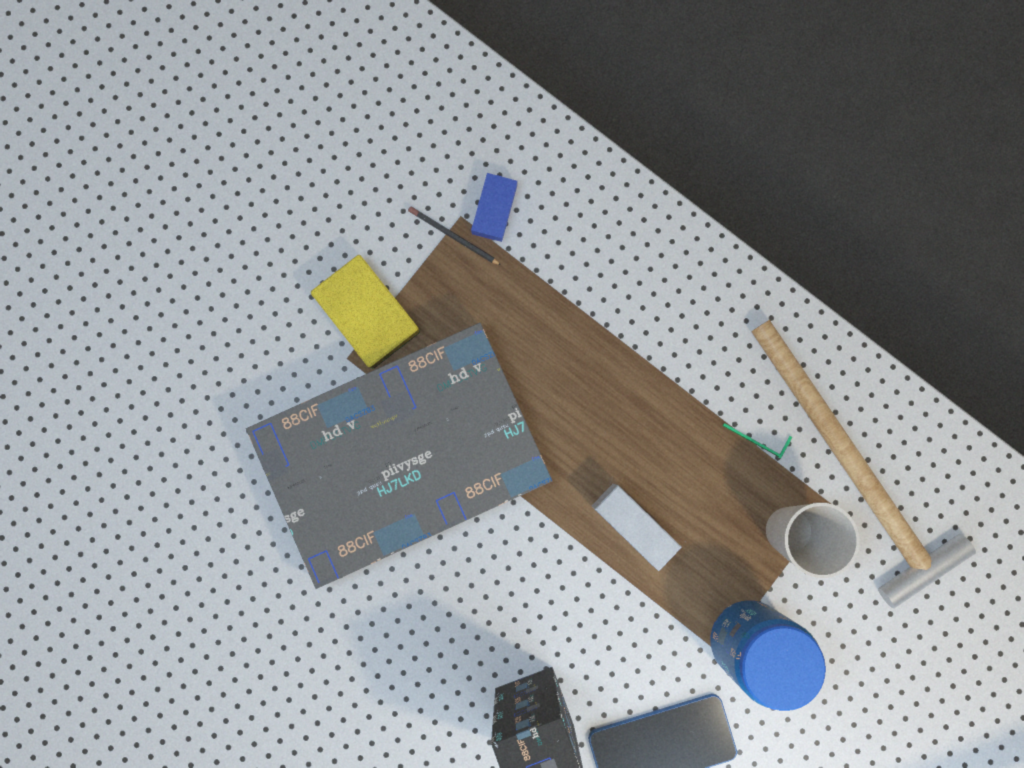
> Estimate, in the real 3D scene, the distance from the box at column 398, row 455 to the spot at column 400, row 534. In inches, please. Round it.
3
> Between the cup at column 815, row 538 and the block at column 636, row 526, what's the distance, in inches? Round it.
8
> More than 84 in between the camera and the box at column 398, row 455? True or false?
false
